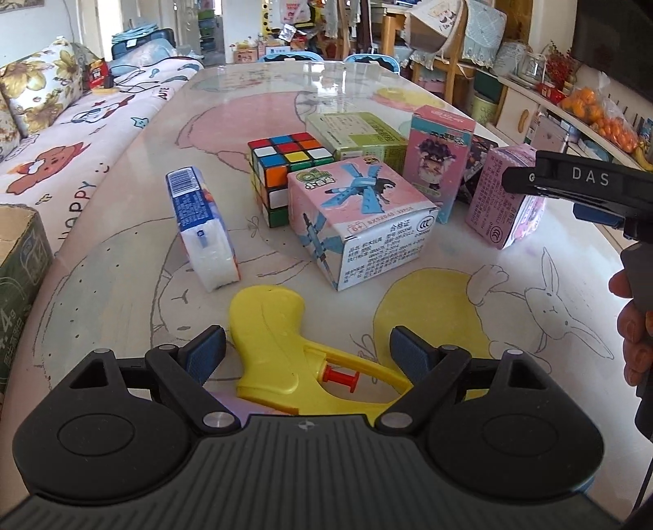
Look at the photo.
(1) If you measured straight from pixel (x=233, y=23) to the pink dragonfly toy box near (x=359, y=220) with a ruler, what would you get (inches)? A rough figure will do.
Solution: ~170 inches.
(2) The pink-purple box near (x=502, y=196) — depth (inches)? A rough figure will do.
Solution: ~7 inches.
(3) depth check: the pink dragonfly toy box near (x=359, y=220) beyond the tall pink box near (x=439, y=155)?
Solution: No.
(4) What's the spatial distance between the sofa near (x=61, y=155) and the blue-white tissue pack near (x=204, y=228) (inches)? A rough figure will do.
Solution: ~32 inches.
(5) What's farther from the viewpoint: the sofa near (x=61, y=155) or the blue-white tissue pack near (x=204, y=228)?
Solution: The sofa.
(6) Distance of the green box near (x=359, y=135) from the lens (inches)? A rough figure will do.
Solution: ~9 inches.
